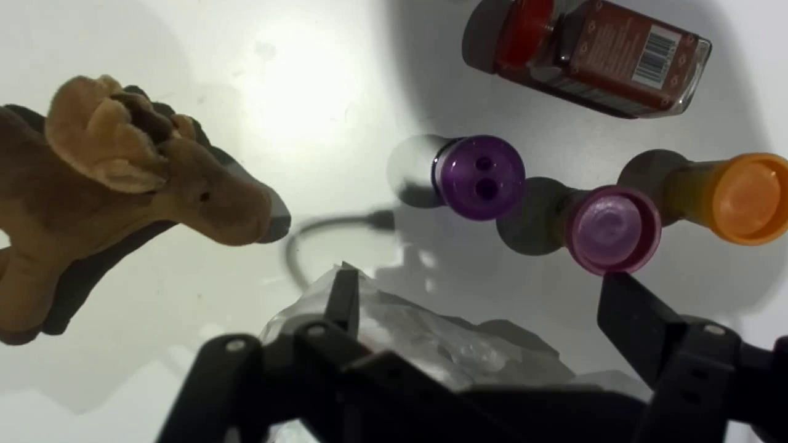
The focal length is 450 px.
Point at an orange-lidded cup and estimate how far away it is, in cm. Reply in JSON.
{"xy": [748, 200], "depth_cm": 25.0}
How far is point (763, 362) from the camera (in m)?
0.111
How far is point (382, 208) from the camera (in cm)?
29.8
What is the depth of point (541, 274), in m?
0.308
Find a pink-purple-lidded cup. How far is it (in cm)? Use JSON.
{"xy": [609, 229], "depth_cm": 25.6}
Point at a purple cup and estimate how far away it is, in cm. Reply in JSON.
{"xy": [483, 175], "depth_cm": 23.7}
